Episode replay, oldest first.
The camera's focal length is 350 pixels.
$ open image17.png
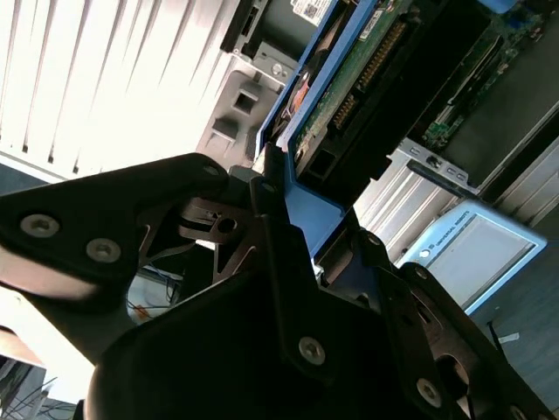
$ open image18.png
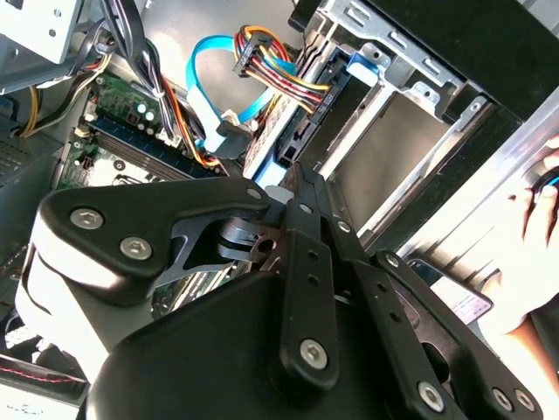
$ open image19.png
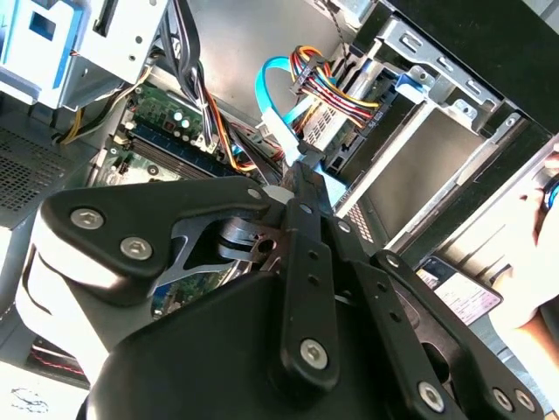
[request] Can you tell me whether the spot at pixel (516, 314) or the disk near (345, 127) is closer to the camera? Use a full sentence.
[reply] Looking at the spot at pixel (516, 314) and the disk near (345, 127), the camera sits closer to the disk near (345, 127).
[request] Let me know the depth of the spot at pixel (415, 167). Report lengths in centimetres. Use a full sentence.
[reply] Looking through the camera, the spot at pixel (415, 167) is about 29.6cm away.
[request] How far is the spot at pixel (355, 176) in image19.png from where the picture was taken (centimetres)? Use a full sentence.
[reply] Along the camera's viewing axis, the spot at pixel (355, 176) in image19.png is 23.0cm out.
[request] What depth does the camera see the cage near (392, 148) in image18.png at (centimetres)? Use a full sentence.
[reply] The range from the camera to the cage near (392, 148) in image18.png is 27.9cm.
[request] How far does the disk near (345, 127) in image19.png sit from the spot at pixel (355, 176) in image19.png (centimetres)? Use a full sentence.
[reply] The real-world distance between the spot at pixel (355, 176) in image19.png and the disk near (345, 127) in image19.png is approximately 3.3cm.
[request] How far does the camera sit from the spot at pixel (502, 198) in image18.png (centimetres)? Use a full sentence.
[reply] Relative to the camera, the spot at pixel (502, 198) in image18.png sits at a depth of 39.8cm.
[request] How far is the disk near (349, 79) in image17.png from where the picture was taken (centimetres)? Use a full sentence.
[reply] Measured from the camera, the disk near (349, 79) in image17.png is 12.7cm away.
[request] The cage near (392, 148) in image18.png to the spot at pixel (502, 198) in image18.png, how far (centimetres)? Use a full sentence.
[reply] The distance of the cage near (392, 148) in image18.png from the spot at pixel (502, 198) in image18.png is about 21.0cm.
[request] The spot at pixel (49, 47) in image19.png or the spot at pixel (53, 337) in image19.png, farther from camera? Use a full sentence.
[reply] Comparing how far the spot at pixel (49, 47) in image19.png and the spot at pixel (53, 337) in image19.png are from the camera, the farther is the spot at pixel (49, 47) in image19.png.
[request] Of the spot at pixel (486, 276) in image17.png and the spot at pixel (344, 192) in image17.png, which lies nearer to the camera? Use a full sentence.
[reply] Out of the spot at pixel (486, 276) in image17.png and the spot at pixel (344, 192) in image17.png, closest to the camera is the spot at pixel (344, 192) in image17.png.
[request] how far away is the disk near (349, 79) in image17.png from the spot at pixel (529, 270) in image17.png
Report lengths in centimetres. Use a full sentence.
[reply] Measured in 3D, the distance from the spot at pixel (529, 270) in image17.png to the disk near (349, 79) in image17.png is 212.0cm.
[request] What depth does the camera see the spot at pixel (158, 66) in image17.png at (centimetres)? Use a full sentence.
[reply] The camera sees the spot at pixel (158, 66) in image17.png at a depth of 48.9cm.
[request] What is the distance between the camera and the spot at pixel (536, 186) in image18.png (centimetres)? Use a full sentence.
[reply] The spot at pixel (536, 186) in image18.png is at a depth of 37.0cm.
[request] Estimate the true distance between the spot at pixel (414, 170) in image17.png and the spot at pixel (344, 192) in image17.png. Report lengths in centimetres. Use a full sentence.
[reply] Going straight from the spot at pixel (414, 170) in image17.png to the spot at pixel (344, 192) in image17.png covers 32.9cm.
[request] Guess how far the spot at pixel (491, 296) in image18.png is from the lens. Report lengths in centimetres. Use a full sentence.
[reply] The spot at pixel (491, 296) in image18.png is at a depth of 46.9cm.
